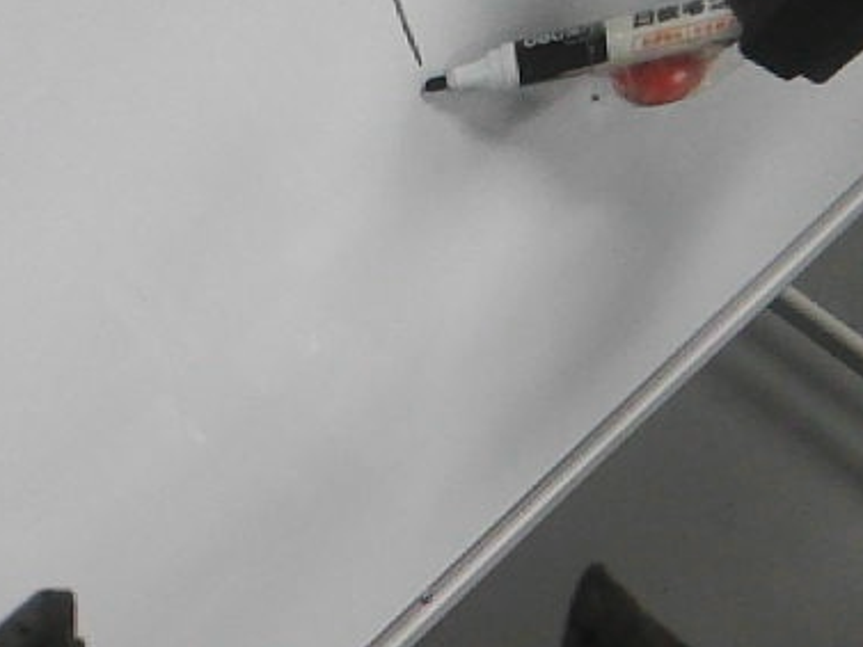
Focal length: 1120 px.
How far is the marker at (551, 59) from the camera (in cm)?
33.8
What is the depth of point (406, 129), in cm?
37.4
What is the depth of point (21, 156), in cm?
30.4
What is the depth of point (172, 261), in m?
0.341
